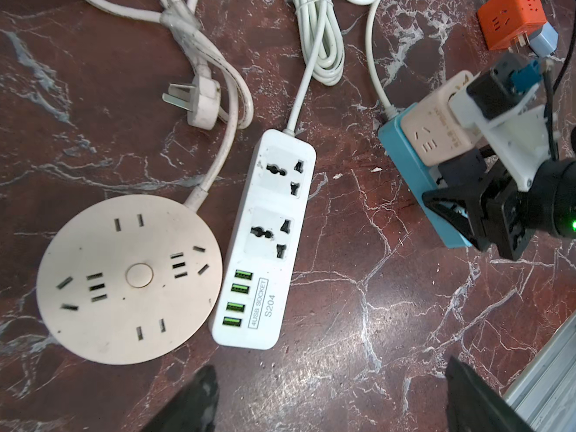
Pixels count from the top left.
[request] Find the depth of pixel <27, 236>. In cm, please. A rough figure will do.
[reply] 22 cm
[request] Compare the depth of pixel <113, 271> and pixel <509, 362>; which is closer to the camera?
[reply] Pixel <113, 271>
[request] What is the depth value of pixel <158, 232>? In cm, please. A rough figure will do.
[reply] 22 cm
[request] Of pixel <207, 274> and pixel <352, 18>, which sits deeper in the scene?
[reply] Pixel <352, 18>
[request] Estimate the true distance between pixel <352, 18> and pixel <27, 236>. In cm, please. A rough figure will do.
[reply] 35 cm
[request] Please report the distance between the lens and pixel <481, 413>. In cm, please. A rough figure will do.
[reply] 7 cm
